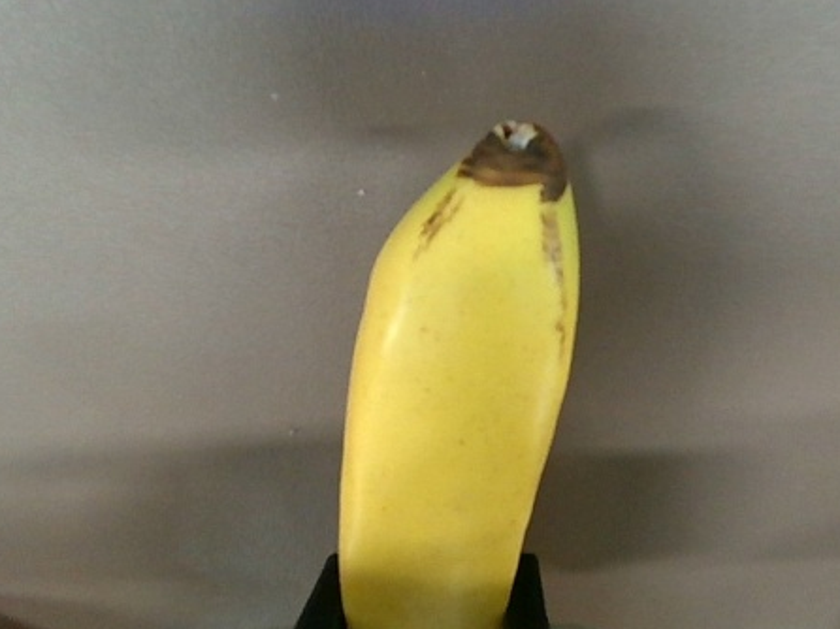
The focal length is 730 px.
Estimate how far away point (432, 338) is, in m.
0.107
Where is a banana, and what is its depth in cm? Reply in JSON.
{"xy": [462, 358], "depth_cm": 10.8}
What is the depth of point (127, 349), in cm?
14.9
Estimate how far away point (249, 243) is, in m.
0.137
